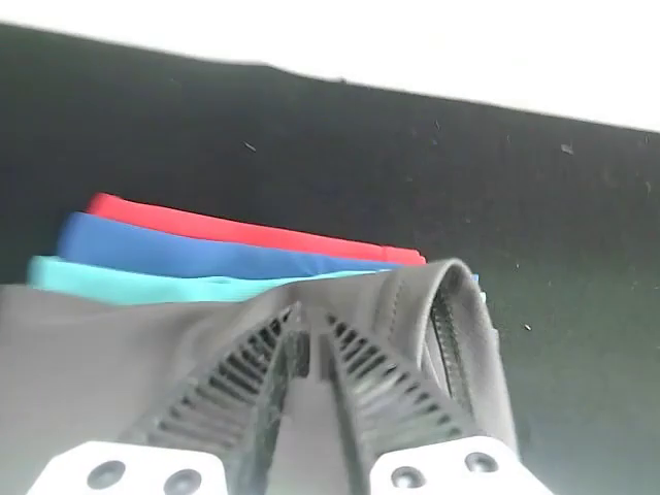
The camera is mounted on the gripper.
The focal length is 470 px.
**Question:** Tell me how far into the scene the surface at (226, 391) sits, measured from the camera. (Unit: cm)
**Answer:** The range from the camera to the surface at (226, 391) is 8.8 centimeters.

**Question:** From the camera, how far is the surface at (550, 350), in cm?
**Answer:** Along the camera's viewing axis, the surface at (550, 350) is 26.5 centimeters out.

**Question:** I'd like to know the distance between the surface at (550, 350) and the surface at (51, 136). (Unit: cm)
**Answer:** Measured point to point, the surface at (550, 350) and the surface at (51, 136) are 29.2 centimeters apart.

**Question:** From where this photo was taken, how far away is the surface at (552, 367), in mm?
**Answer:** The surface at (552, 367) appears at a camera distance of 262 millimeters.

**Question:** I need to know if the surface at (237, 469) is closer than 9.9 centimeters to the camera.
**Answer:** yep

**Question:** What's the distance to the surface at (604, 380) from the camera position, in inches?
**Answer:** In this image, the depth of the surface at (604, 380) is roughly 10.5 inches.

